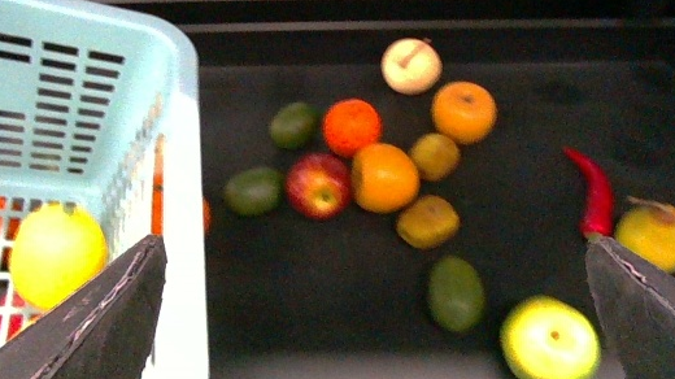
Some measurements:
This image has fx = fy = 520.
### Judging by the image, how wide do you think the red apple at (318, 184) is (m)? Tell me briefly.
Close to 0.084 m.

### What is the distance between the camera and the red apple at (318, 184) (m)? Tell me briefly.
About 0.652 m.

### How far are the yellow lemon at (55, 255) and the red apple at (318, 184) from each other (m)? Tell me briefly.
Around 0.336 m, point to point.

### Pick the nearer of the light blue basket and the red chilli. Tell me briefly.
The light blue basket, by the look of it.

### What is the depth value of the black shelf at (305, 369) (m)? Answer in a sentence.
The camera is 0.534 m from the black shelf.

